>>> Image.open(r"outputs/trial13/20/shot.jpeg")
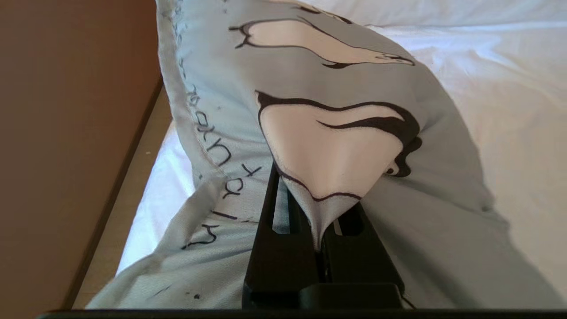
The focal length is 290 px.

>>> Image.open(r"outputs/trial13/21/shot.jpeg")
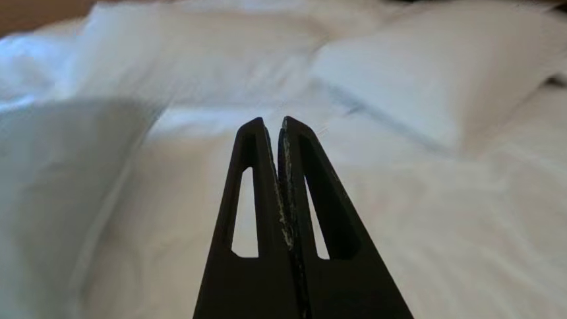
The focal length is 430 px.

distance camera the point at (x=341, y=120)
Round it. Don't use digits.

ninety-five centimetres

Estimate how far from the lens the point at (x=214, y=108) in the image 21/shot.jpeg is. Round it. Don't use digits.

one hundred one centimetres

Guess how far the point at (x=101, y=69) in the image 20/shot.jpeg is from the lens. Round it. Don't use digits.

one hundred forty-nine centimetres

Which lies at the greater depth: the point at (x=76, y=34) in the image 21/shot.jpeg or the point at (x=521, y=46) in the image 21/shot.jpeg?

the point at (x=76, y=34) in the image 21/shot.jpeg

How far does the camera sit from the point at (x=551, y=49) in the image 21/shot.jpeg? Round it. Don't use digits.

one hundred seven centimetres

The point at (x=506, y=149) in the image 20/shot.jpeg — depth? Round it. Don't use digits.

forty-eight centimetres

